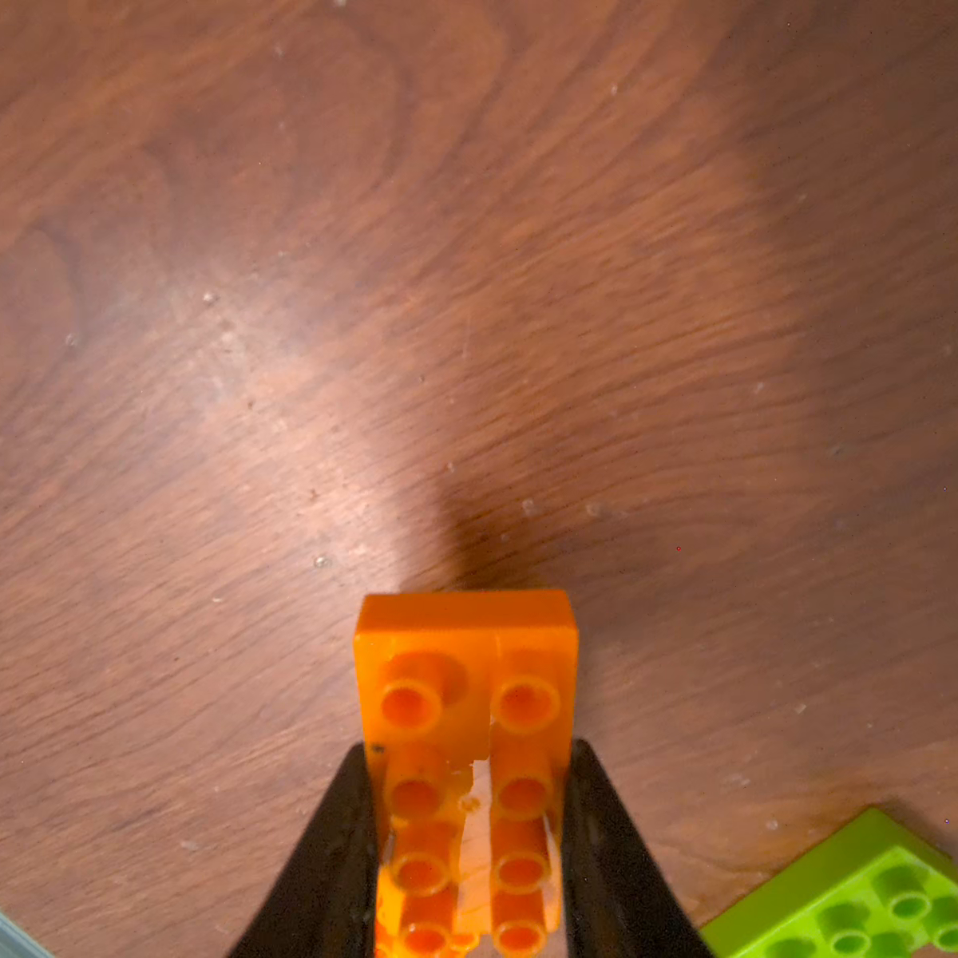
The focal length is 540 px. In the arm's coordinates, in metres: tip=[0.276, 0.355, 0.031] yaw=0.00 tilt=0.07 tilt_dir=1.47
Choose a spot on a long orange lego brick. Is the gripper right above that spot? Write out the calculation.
Long orange lego brick: pixel (466, 664)
Spot straight below the gripper: (482, 777)
Error right in the image ≈ -0.002 m
Error up in the image ≈ 0.028 m
Image right, in the arm's axes = (cos(yaw), sin(yaw)) = (cos(0.00), sin(0.00)) = (1.000, 0.000)
Image up, in the arm's axes = (-sin(yaw), cos(yaw)) = (0.000, 1.000)
Move = error right × image right + error up × image up = -0.002 × (1.000, 0.000) + 0.028 × (0.000, 1.000) = (-0.002, 0.028) m
Goal = tip + move = (0.276, 0.355) + (-0.002, 0.028) = (0.274, 0.383) m
Length of the move = √((-0.002)² + 0.028²) = 0.028 m
Lined up (within 0.02 m)? 0.028 ≥ 0.02, so no
